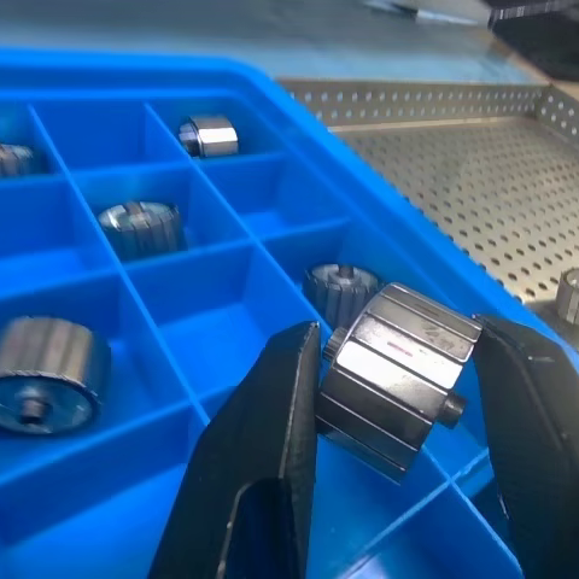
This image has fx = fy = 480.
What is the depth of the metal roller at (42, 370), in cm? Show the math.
True size ≈ 3.3 cm
Edges: (22, 432), (60, 320)
Size in the image = √((60 - 22)² + (432 - 320)²) = 118 px
Depth = focal length · true size / size in the image = 480 · 3.3 / 118 = 13.4 cm
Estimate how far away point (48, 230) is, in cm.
18.8
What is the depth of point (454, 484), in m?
0.131
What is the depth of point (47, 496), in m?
0.117
